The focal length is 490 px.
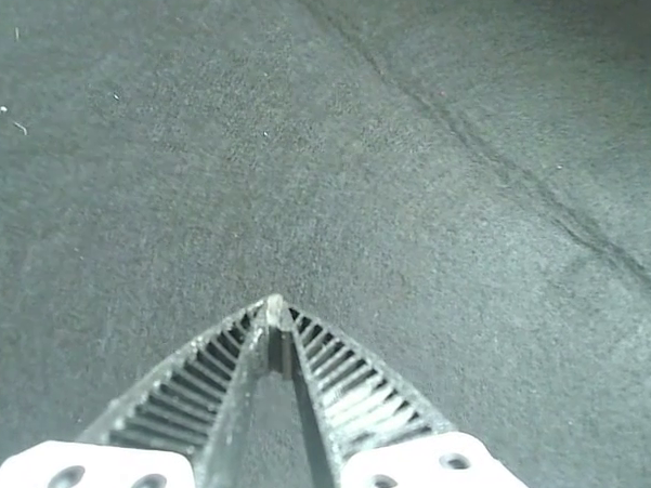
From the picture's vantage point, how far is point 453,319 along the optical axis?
180 millimetres

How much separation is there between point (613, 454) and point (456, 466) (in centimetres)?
11.8

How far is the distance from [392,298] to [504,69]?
5.19 inches

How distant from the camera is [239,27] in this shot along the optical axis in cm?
23.9

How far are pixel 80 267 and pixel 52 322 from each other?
0.071 ft

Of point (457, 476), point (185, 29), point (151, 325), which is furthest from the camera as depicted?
point (185, 29)

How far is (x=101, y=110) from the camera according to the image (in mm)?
213

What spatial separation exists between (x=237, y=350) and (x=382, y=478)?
4.6 cm

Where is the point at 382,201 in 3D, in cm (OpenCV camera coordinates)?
(2.3, -1.7, 20.1)

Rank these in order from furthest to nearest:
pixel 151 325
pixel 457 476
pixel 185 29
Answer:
pixel 185 29
pixel 151 325
pixel 457 476

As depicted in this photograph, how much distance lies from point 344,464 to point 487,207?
0.149 meters

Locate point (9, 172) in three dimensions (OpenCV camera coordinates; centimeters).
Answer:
(-12.8, -2.9, 19.8)

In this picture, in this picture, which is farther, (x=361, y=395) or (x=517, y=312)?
(x=517, y=312)

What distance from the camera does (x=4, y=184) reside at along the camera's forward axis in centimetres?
19.5

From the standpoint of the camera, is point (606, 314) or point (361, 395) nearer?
point (361, 395)

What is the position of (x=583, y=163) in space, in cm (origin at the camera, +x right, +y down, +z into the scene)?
(11.1, -3.5, 21.4)

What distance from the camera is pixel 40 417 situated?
0.159m

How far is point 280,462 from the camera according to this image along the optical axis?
0.514 ft

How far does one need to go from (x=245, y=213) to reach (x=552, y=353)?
0.124 m

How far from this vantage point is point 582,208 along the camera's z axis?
204 millimetres

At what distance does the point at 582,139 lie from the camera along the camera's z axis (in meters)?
0.220

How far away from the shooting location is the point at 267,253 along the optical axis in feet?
0.617

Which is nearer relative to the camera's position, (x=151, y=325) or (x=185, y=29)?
(x=151, y=325)
